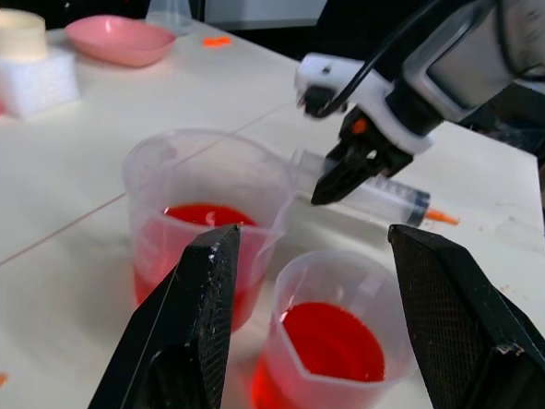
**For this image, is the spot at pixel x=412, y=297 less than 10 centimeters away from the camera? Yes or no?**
Yes

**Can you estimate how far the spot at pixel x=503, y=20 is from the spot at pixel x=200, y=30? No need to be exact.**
67 centimeters

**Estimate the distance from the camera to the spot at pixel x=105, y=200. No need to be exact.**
32 centimeters

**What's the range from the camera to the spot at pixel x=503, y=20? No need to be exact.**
21 centimeters

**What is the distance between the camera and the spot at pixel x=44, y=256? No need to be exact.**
27 centimeters

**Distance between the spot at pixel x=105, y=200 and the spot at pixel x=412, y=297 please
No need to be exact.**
30 centimeters

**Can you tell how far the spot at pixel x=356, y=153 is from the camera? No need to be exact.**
27 centimeters

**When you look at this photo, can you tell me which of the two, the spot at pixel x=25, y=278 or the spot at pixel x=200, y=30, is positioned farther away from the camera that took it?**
The spot at pixel x=200, y=30

